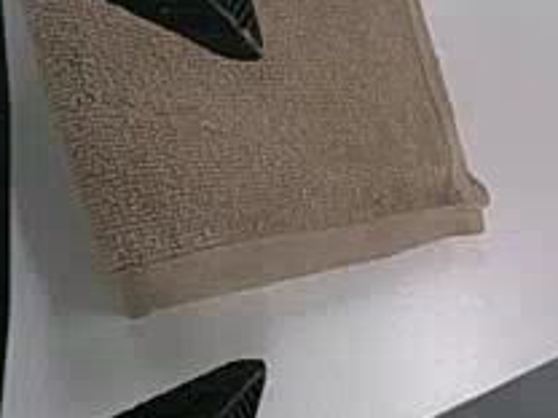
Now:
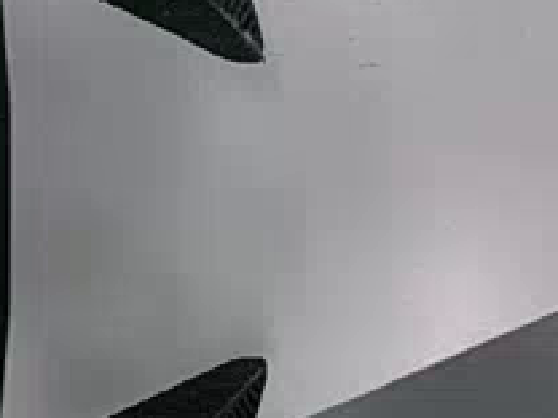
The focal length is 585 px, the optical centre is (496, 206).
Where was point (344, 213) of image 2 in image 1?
[310, 274]
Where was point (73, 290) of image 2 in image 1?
[16, 371]
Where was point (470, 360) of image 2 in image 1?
hidden
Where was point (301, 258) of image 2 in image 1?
[263, 324]
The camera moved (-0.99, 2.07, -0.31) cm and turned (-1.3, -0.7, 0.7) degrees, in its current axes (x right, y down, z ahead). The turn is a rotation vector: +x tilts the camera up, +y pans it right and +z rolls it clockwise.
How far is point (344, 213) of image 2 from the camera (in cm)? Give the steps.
In image 1: (310, 274)
Lens distortion: small
With the camera's turn undone = (310, 274) rotated by (1.3, 0.7, -0.7) degrees = (319, 263)
Shift in y = 263 - 213 = 50 px
Pixels from centre = 263 - 206 = 57 px
Depth = (focal length · move down - pixels from centre · move ahead) / shift = (585 · 2.07 - 57 · (-0.31)) / 50 = (1210.95 - (-17.67)) / 50 = 1228.62 / 50 = 24.6 cm
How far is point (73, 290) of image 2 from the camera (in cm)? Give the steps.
In image 1: (16, 371)
Lens distortion: too large to triangulate
Depth ≈ 17.4 cm
